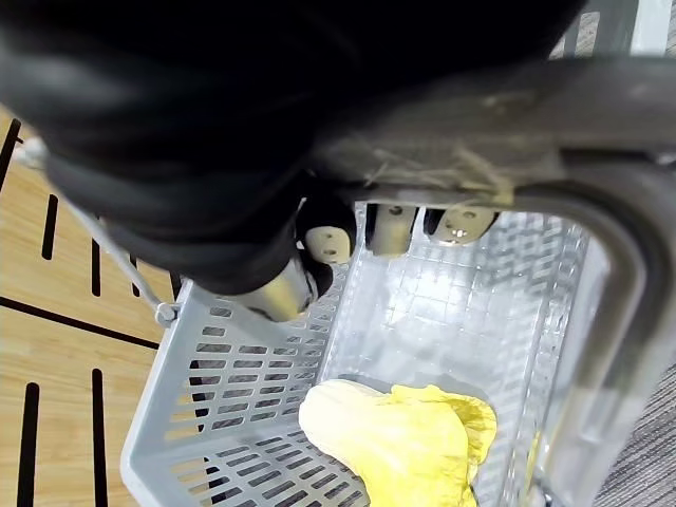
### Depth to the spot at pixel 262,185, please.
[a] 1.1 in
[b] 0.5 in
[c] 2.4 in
c

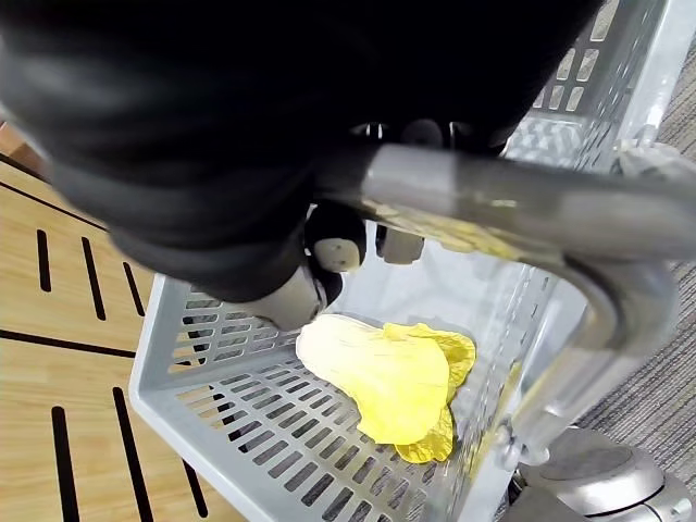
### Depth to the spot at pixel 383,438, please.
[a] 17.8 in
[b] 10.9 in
b

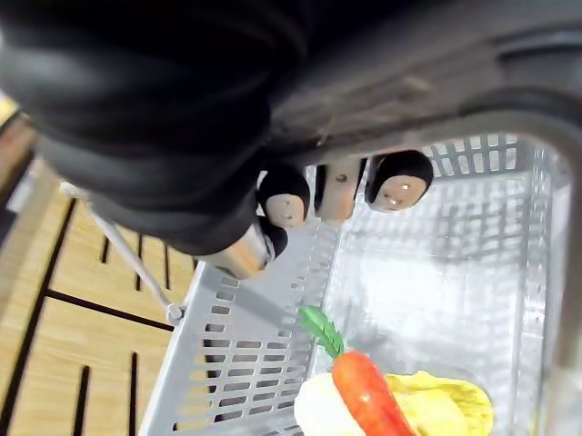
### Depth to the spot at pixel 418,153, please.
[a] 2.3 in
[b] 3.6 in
b

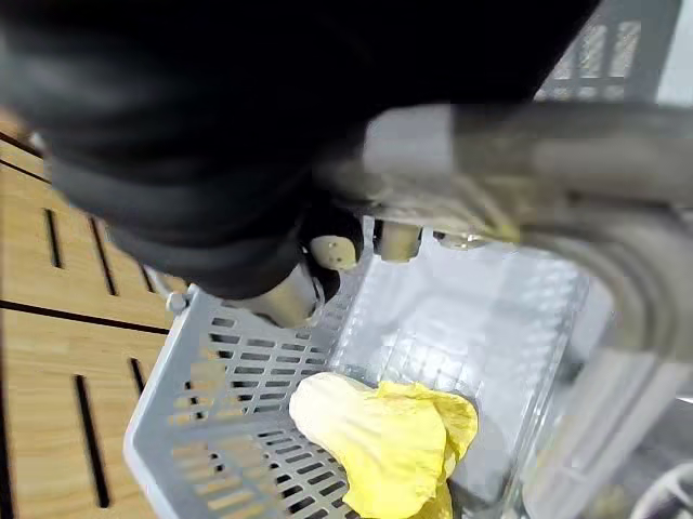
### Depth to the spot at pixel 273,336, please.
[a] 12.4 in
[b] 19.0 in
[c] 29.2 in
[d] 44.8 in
a

